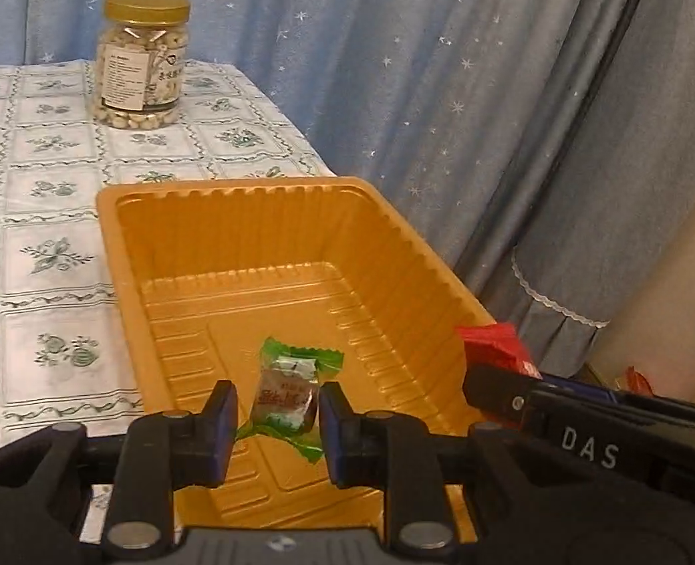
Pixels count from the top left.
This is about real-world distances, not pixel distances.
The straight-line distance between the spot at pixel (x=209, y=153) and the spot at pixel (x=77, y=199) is sixteen centimetres.
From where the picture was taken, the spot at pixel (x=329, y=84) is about ninety-five centimetres away.
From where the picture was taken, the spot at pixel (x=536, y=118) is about one hundred twenty centimetres away.
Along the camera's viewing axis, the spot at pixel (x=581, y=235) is one hundred fifteen centimetres out.
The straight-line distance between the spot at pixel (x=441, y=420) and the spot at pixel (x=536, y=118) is one hundred eleven centimetres.
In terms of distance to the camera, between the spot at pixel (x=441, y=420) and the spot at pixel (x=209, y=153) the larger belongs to the spot at pixel (x=209, y=153).
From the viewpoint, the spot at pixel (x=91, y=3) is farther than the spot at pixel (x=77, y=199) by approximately twenty-four centimetres.
